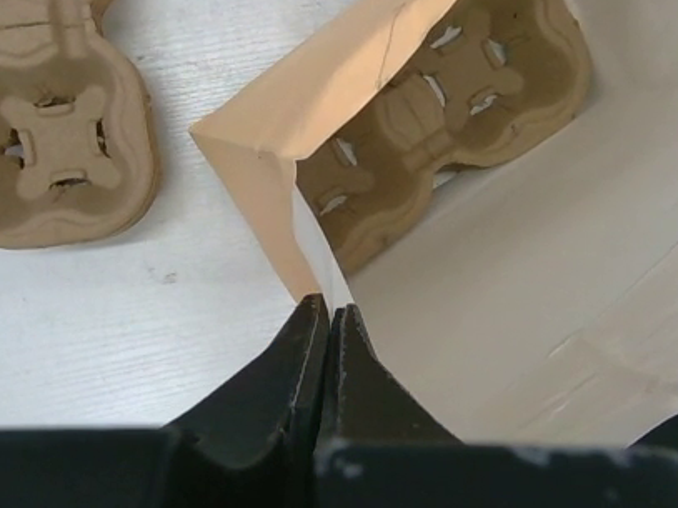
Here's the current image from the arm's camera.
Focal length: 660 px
**How far from point (392, 150) is point (547, 52) in inches? Format: JSON**
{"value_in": 3.9}

**How far off is point (547, 52) from whoever took this picture in inches? Format: JSON**
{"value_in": 13.7}

**Given 5 inches, is point (74, 49) nearer the camera than that? Format: JSON**
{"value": false}

**Estimate the camera's range to point (482, 57). (Unit: inches) Format: JSON**
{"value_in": 14.2}

